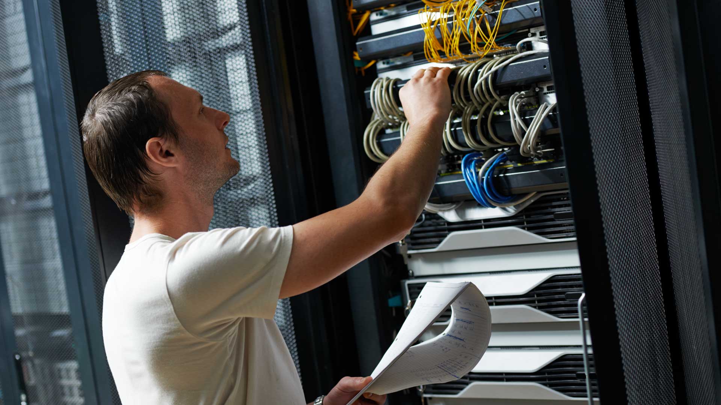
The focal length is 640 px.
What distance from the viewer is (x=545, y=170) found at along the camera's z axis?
139 centimetres

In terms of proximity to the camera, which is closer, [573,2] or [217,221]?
[573,2]

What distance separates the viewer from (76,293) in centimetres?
133

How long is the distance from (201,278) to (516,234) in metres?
0.84

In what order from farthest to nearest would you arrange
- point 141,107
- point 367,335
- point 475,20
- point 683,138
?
1. point 367,335
2. point 475,20
3. point 141,107
4. point 683,138

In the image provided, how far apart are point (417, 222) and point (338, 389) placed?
545 mm

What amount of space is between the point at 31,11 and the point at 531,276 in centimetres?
120

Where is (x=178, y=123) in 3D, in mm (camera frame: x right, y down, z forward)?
(-311, -136, 1095)

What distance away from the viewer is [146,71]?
1.15 metres

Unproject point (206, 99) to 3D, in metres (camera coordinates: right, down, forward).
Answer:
(-0.36, -0.24, 1.51)

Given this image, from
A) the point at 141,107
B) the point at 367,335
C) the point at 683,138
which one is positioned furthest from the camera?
the point at 367,335

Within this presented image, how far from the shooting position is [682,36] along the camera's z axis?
0.80 m

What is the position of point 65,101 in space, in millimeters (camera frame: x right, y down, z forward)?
(-570, -195, 1236)

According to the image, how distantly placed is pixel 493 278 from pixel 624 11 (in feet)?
2.31

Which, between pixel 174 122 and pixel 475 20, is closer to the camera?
pixel 174 122

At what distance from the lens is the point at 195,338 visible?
92 cm

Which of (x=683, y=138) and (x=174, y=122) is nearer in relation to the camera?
(x=683, y=138)

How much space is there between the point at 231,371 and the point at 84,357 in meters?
0.53

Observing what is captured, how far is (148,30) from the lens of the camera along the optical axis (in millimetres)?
1391

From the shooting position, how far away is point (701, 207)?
80cm

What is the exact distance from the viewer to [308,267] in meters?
0.89

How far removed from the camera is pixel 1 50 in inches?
56.4

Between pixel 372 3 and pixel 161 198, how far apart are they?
2.49 ft
